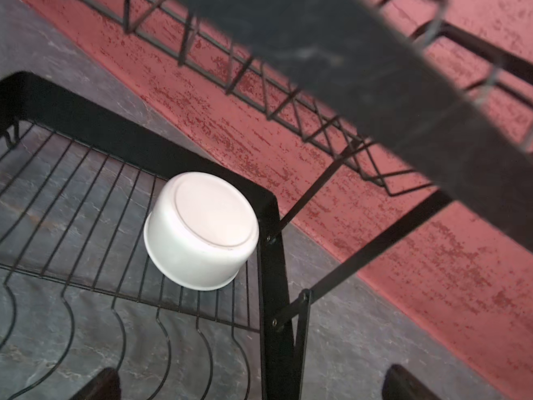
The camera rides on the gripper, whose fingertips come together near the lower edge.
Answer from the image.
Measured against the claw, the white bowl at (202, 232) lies left.
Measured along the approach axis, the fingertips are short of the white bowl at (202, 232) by 6 inches.
